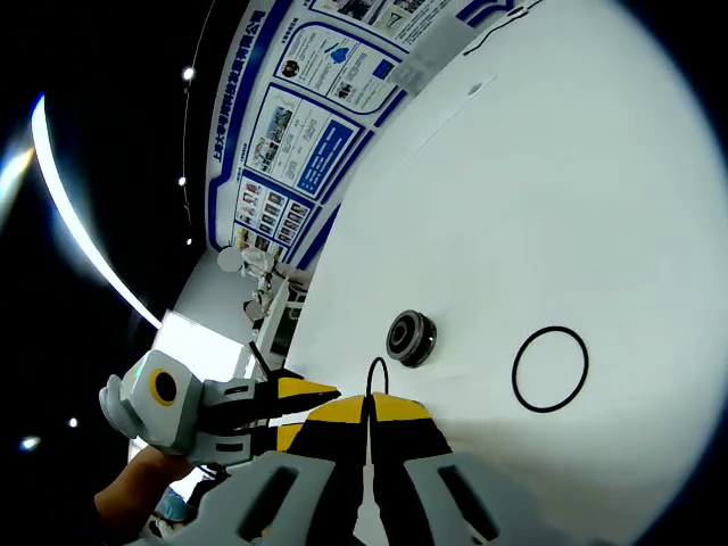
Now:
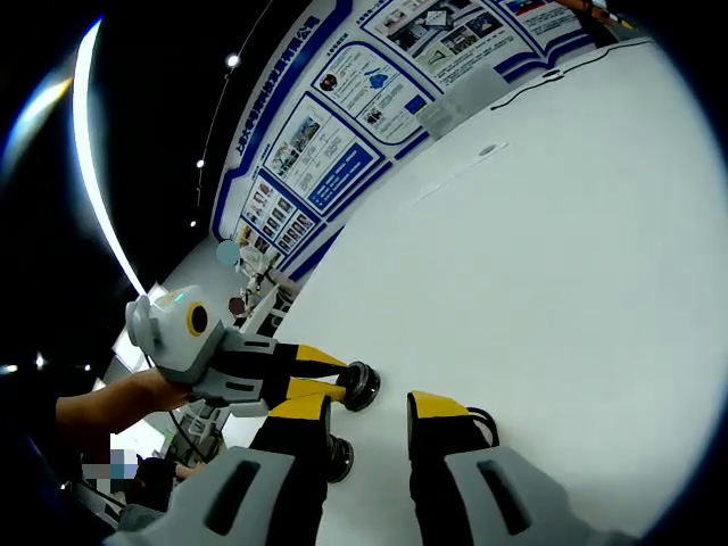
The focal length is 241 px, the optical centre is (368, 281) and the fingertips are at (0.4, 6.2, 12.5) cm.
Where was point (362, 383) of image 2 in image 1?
[418, 334]
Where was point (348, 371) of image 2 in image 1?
[399, 324]
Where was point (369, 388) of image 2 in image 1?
[426, 337]
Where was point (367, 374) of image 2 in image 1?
[422, 323]
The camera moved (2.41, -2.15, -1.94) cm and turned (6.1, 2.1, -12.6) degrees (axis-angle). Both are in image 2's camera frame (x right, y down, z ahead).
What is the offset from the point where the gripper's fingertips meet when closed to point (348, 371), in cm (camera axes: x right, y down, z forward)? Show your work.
Same point in image 1: (399, 324)
Lens distortion: small
With the camera's turn undone = (399, 324) rotated by (-6.1, -2.1, 12.6) degrees = (378, 356)
Parallax in x = 378 − 348 = 30 px
Pixels from centre = 378 − 368 = 10 px
Depth = (focal length × move right − pixels from centre × move ahead) ÷ parallax = (241 × 2.41 − 10 × (-1.94)) ÷ 30 = (580.81 − (-19.4)) ÷ 30 = 600.21 ÷ 30 = 20.0 cm
Right of the camera ≈ -1.7 cm
Down from the camera ≈ 7.8 cm
From the fingertips = (right, down, depth) − fingertips = (-1.7, 7.8, 20.0) − (0.4, 6.2, 12.5) = (-2.1, 1.6, 7.5) cm
Is that point where the fingertips would close? no
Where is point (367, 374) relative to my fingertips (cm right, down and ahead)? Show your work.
Same point in image 1: (422, 323)
Lens distortion: small
With the camera's turn undone = (422, 323) rotated by (-6.1, -2.1, 12.6) degrees = (401, 360)
Parallax in x = 401 − 367 = 34 px
Pixels from centre = 401 − 368 = 33 px
Depth = (focal length × move right − pixels from centre × move ahead) ÷ parallax = (241 × 2.41 − 33 × (-1.94)) ÷ 34 = (580.81 − (-64.02)) ÷ 34 = 644.83 ÷ 34 = 19.0 cm
Right of the camera ≈ -0.1 cm
Down from the camera ≈ 7.7 cm
From the fingertips = (right, down, depth) − fingertips = (-0.1, 7.7, 19.0) − (0.4, 6.2, 12.5) = (-0.5, 1.5, 6.5) cm
Is that point where the fingertips would close? no
